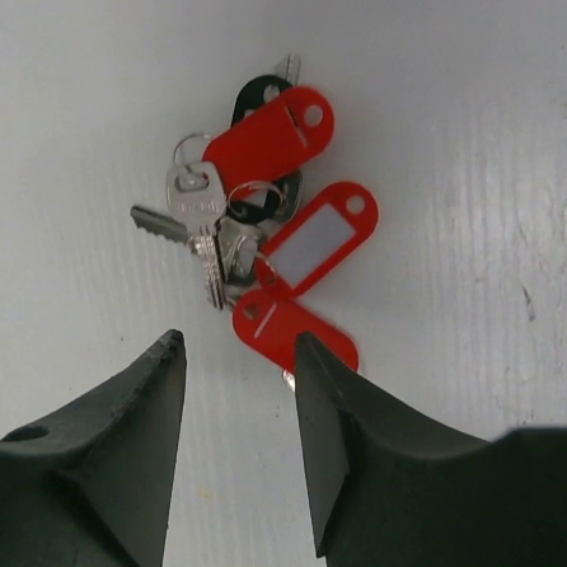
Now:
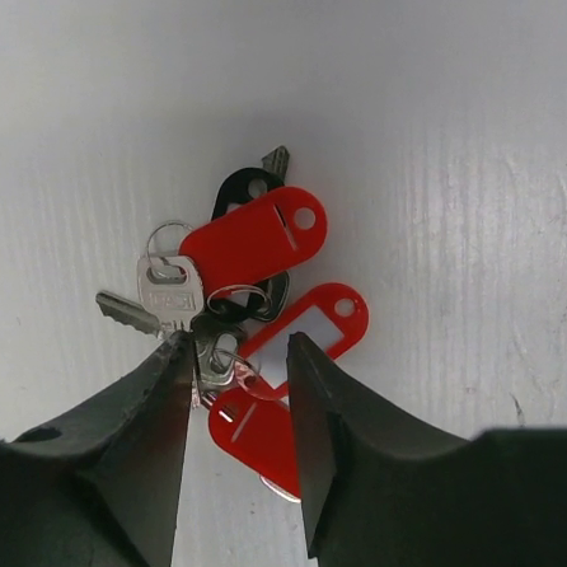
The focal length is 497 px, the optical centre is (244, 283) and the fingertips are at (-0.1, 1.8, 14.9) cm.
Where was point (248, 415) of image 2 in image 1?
[269, 314]
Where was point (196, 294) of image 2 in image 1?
[218, 198]
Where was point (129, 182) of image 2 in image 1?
[156, 100]
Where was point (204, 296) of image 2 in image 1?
[225, 199]
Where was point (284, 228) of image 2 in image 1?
[295, 127]
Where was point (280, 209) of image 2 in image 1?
[291, 109]
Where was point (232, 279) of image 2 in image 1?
[248, 178]
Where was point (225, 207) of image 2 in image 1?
[242, 114]
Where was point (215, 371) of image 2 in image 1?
[238, 272]
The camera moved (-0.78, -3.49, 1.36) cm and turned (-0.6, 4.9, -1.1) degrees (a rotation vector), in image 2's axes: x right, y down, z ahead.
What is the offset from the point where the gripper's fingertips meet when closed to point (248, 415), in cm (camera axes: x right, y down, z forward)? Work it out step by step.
Match in image 1: (269, 314)
Lens distortion: small
With the camera's turn undone = (269, 314) rotated by (0.6, -4.9, 1.1) degrees = (226, 309)
Shift in y = 309 - 415 = -106 px
Pixels from centre = 309 - 283 = 26 px
Depth = (focal length * move down - pixels from centre * move ahead) / shift = (497 * (-3.49) - 26 * 1.36) / (-106) = (-1734.53 - 35.36) / (-106) = -1769.89 / (-106) = 16.7 cm
Right of the camera = (x - centre x) * depth / focal length = (248 - 244) * 16.7 / 497 = 0.1 cm
Down from the camera = (y - centre y) * depth / focal length = (415 - 283) * 16.7 / 497 = 4.4 cm
From the fingertips = (right, down, depth) - fingertips = (0.1, 4.4, 16.7) - (-0.1, 1.8, 14.9) = (0.2, 2.6, 1.8) cm
Between the fingers? no
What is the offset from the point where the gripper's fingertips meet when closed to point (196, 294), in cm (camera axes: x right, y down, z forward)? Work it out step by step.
Match in image 1: (218, 198)
Lens distortion: small
With the camera's turn undone = (218, 198) rotated by (0.6, -4.9, 1.1) degrees = (177, 191)
Shift in y = 191 - 294 = -103 px
Pixels from centre = 191 - 283 = -92 px
Depth = (focal length * move down - pixels from centre * move ahead) / shift = (497 * (-3.49) - (-92) * 1.36) / (-103) = (-1734.53 - (-125.12)) / (-103) = -1609.41 / (-103) = 15.6 cm
Right of the camera = (x - centre x) * depth / focal length = (196 - 244) * 15.6 / 497 = -1.5 cm
Down from the camera = (y - centre y) * depth / focal length = (294 - 283) * 15.6 / 497 = 0.3 cm
From the fingertips = (right, down, depth) - fingertips = (-1.5, 0.3, 15.6) - (-0.1, 1.8, 14.9) = (-1.4, -1.5, 0.7) cm
Between the fingers? maybe
